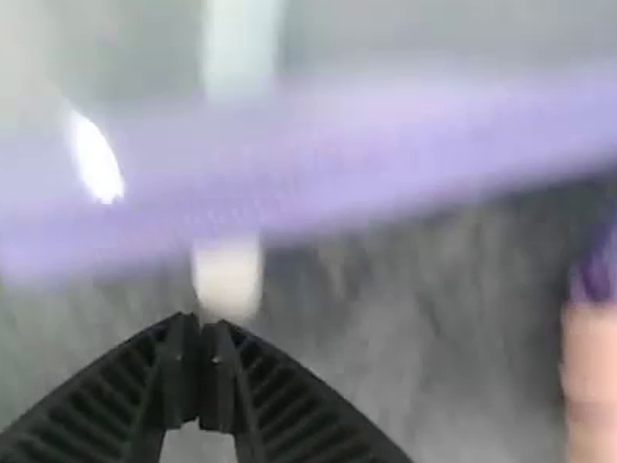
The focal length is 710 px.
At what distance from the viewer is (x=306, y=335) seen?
0.131 m

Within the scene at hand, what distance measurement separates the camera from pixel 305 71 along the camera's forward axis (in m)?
0.119

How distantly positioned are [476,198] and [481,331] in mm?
25

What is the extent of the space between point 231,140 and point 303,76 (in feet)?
0.054

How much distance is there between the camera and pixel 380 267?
0.128 m

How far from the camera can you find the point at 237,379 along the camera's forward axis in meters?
0.110

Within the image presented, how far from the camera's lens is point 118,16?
4.59 inches

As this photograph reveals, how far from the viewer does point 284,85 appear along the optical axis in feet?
0.393

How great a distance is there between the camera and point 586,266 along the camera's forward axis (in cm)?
12.7

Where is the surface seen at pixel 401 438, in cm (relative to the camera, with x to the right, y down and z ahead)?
(1.7, 3.9, 13.6)

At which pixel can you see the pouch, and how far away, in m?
(339, 33), 0.118 m

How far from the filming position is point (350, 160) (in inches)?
4.76

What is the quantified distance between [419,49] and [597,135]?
0.032 meters

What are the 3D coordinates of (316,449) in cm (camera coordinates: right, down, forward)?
(0.1, 3.0, 9.7)

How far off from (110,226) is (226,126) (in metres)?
0.027

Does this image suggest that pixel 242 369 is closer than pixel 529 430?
Yes
